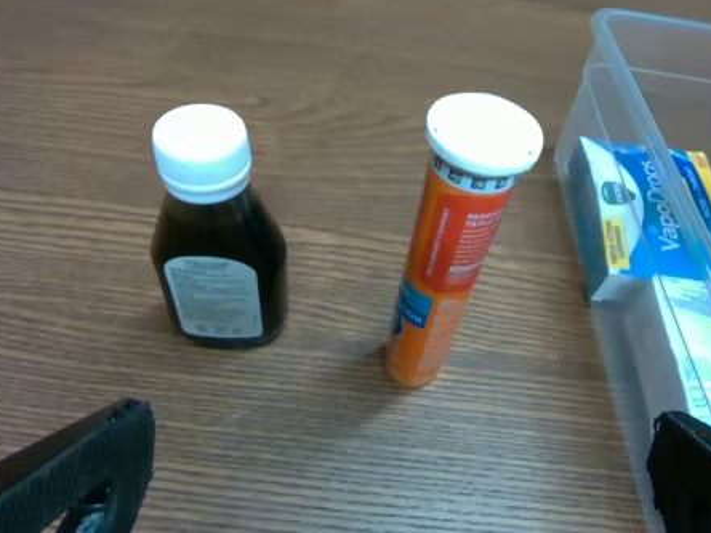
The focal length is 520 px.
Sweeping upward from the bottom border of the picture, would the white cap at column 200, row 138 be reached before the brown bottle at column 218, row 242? No
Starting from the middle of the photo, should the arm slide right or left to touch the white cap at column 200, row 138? Left
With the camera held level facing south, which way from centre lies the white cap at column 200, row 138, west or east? East
